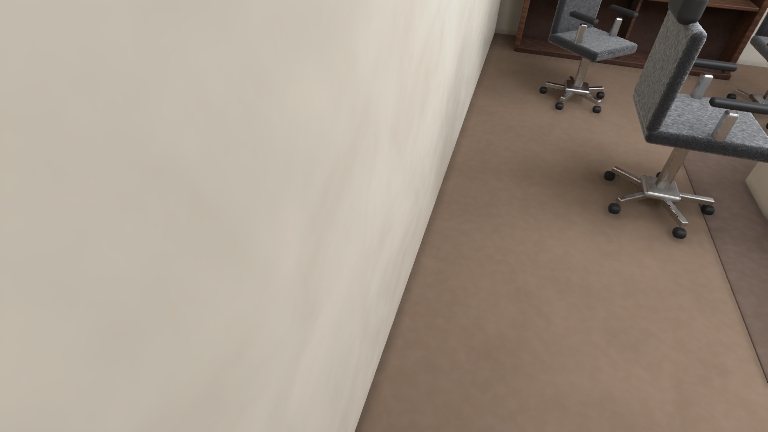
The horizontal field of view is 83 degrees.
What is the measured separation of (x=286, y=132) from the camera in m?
0.507

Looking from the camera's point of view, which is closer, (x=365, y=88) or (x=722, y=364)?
(x=365, y=88)

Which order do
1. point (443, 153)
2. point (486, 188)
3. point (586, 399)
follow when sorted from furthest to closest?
point (486, 188) → point (443, 153) → point (586, 399)

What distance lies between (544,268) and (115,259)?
1967 millimetres

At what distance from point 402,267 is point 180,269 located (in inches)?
53.16

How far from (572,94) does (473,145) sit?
104.9 centimetres

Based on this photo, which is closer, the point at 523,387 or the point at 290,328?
the point at 290,328

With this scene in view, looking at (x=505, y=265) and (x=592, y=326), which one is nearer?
(x=592, y=326)

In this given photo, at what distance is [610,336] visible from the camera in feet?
5.737

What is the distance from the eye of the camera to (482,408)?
151.1cm

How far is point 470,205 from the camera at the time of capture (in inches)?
92.61

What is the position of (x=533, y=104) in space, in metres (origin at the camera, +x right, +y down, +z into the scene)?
(1.135, -0.846, 3.286)

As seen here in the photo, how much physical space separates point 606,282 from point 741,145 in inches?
31.99

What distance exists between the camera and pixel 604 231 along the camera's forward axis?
7.299 feet

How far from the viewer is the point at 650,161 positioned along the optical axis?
107.67 inches

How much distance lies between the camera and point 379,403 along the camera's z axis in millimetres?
1514

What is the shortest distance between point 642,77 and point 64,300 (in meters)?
2.540

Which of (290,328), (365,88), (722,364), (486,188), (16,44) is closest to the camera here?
(16,44)

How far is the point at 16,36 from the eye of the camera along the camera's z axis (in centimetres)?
21.2

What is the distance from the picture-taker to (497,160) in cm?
269.3

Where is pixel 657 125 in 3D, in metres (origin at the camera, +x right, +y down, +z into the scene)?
(1.212, -0.401, 1.918)

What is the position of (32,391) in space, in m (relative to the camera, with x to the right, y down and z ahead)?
(-0.212, 0.106, 0.262)

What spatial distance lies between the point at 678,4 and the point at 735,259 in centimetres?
122.3
